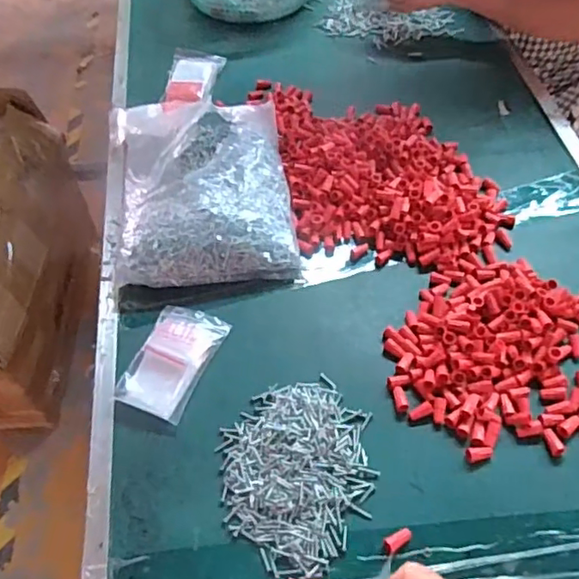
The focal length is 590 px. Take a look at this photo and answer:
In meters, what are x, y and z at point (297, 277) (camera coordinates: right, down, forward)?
(0.009, -0.014, 0.643)

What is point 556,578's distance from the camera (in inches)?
18.23

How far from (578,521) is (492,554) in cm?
7.8

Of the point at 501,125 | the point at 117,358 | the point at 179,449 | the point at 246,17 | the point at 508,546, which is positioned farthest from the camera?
the point at 246,17

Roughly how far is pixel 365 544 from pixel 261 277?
29.0 cm

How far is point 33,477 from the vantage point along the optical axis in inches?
49.77

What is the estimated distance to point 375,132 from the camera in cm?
73.7

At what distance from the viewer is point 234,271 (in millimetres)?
638

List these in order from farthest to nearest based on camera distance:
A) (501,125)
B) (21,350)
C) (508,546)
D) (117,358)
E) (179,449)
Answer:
(21,350)
(501,125)
(117,358)
(179,449)
(508,546)

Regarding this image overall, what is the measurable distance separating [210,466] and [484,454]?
243mm

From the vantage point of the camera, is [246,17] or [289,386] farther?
[246,17]

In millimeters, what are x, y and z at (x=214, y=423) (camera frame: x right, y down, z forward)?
(-70, 126, 548)

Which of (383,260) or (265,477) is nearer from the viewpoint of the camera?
(265,477)

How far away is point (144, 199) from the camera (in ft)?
2.207

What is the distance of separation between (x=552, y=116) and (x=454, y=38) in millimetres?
226

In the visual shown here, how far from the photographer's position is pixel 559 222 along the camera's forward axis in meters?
0.675

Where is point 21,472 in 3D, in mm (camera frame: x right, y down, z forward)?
(-583, 399, 1274)

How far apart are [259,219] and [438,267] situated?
0.202 meters

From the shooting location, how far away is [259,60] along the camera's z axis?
2.926 feet

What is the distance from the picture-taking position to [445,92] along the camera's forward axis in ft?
2.702

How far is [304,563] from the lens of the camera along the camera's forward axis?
0.471 meters

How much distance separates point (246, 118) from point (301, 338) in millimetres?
283

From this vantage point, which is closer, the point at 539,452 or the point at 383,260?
the point at 539,452
